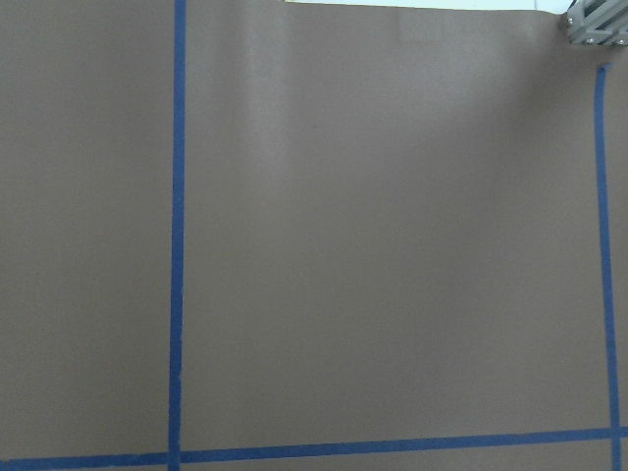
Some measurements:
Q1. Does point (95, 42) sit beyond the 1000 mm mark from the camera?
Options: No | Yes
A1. No

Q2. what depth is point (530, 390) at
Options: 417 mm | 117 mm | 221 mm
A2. 417 mm

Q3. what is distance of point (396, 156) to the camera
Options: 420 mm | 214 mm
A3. 420 mm

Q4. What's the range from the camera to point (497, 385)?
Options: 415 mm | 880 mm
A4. 415 mm

